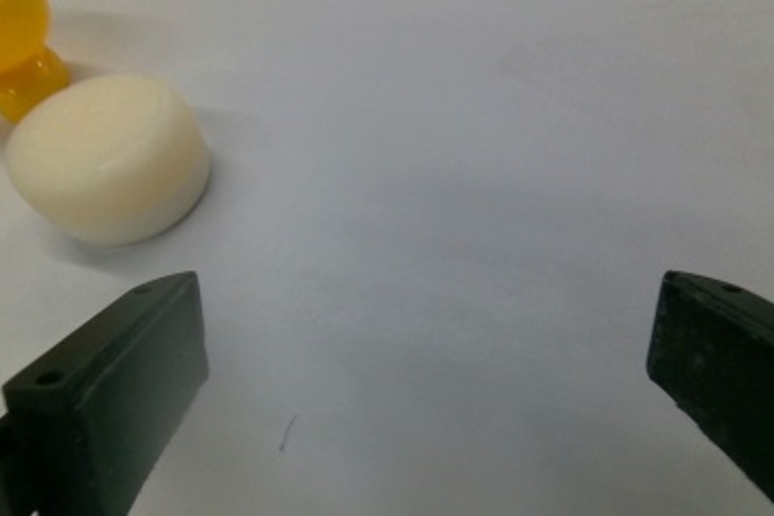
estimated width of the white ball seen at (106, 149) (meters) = 0.06
